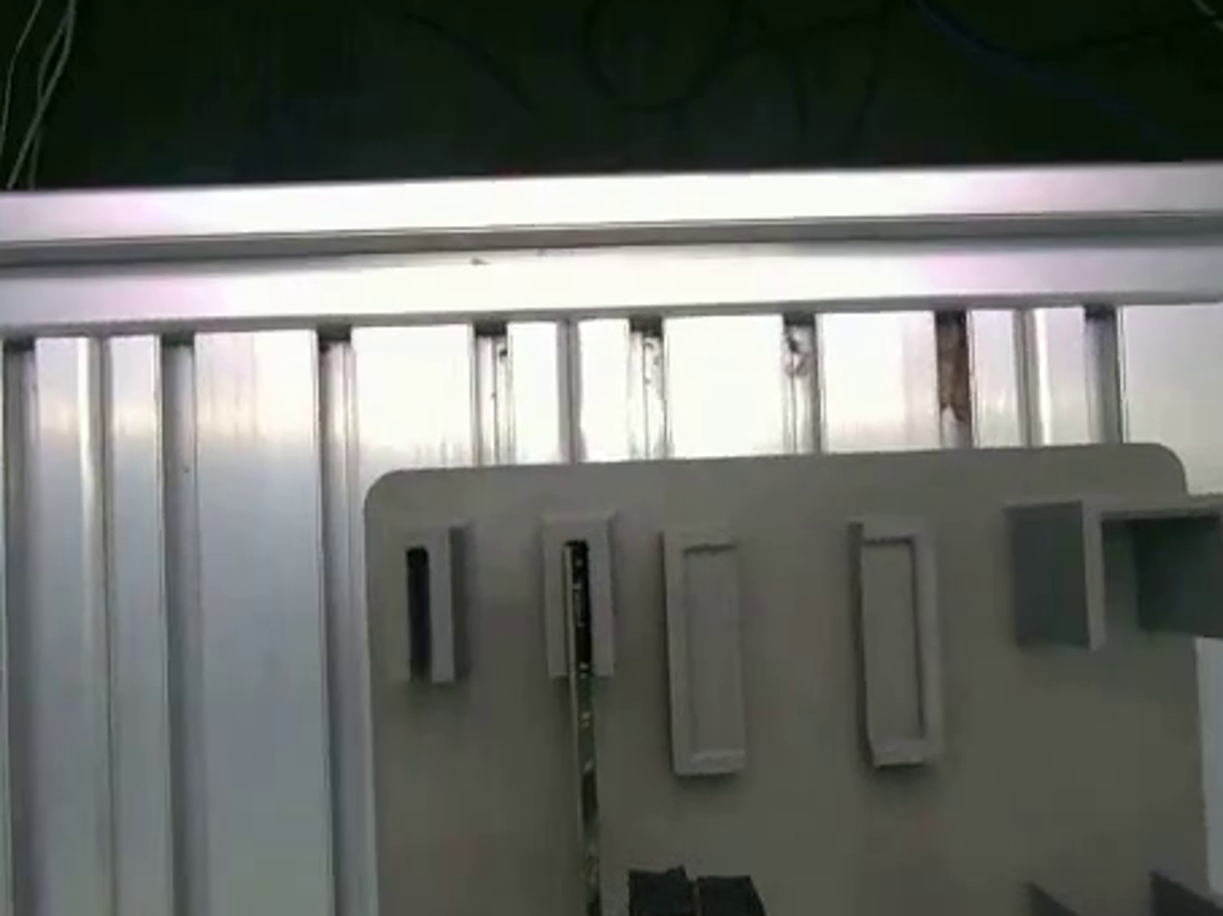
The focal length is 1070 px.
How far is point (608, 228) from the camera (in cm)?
27.6
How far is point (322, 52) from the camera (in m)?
1.106
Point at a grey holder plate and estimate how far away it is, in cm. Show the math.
Pixel: (832, 717)
Edge pixels: (377, 785), (1197, 759)
Apparent size = sqrt((1197 - 377)^2 + (785 - 759)^2) = 820 px
True size: about 20.6 cm
Depth = focal length * true size / apparent size = 1070 * 20.6 / 820 = 26.9 cm
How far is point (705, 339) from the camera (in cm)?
27.7
